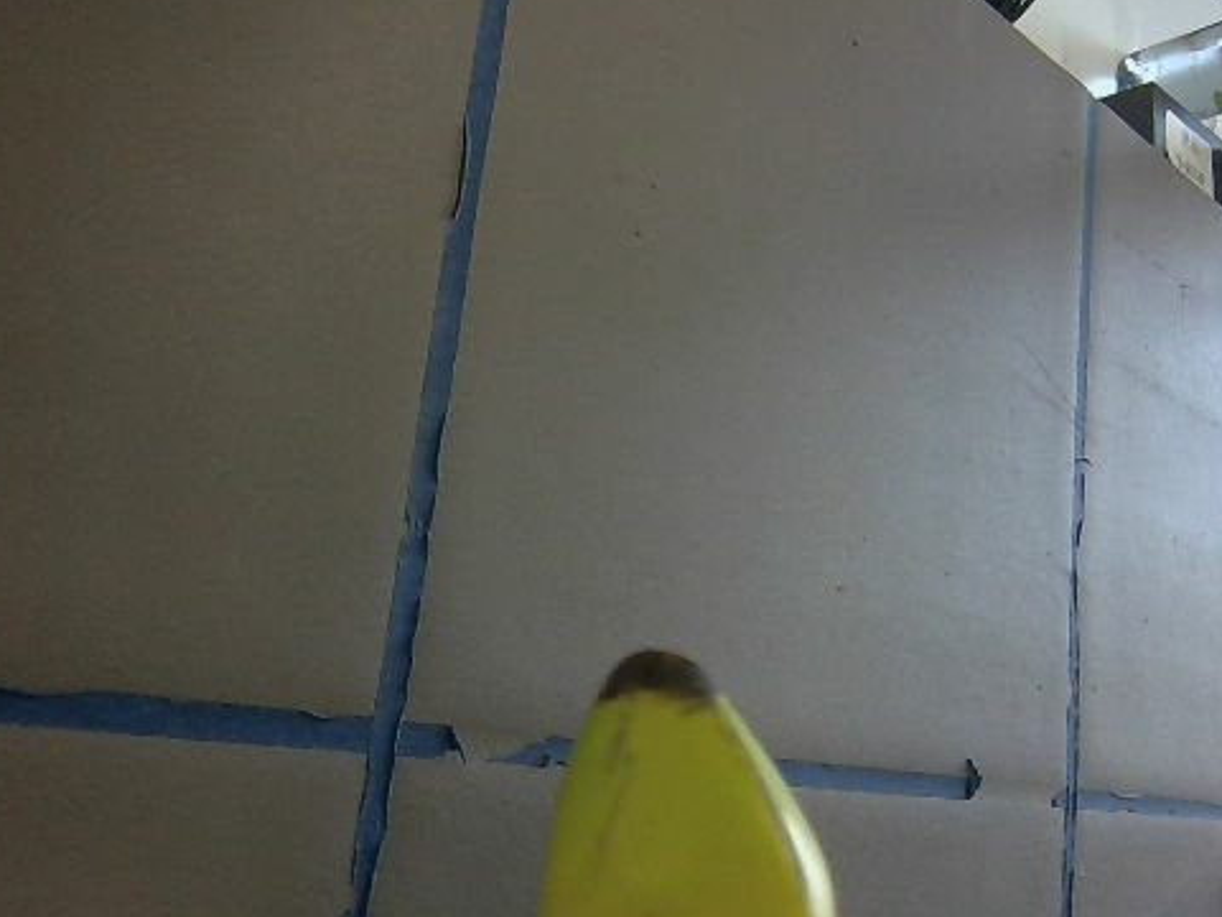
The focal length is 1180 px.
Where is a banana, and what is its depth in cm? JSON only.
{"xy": [686, 902], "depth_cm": 12.4}
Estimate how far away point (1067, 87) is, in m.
0.676
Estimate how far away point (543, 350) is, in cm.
39.8
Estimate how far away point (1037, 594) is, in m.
0.595
